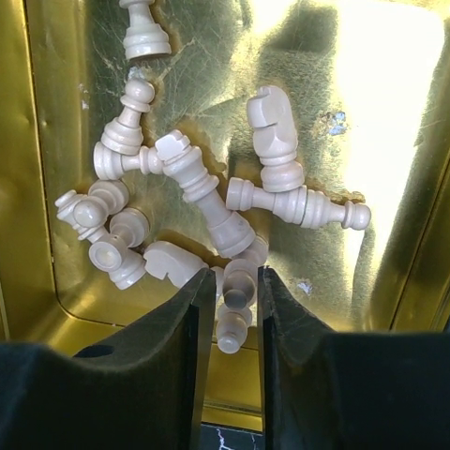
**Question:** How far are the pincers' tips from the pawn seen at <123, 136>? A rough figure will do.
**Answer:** 7 cm

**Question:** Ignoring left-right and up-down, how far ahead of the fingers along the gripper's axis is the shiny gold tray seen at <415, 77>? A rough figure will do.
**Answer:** 5 cm

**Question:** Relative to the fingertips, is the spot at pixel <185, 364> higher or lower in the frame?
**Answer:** lower

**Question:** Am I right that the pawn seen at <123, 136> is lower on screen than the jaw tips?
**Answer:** no

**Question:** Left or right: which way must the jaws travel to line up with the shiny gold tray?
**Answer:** right

